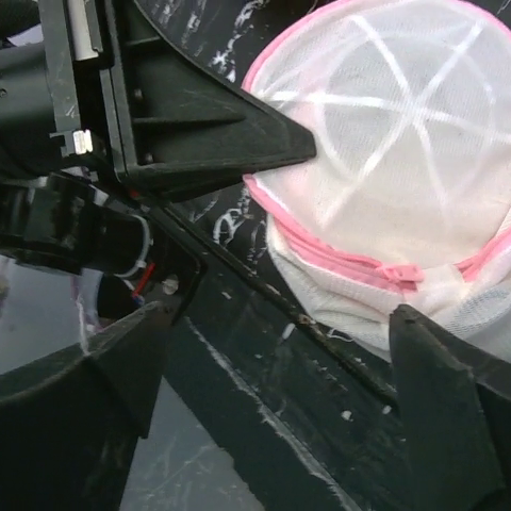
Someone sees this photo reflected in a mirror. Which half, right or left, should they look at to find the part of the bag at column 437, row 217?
left
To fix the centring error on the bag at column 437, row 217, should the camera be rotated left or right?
right
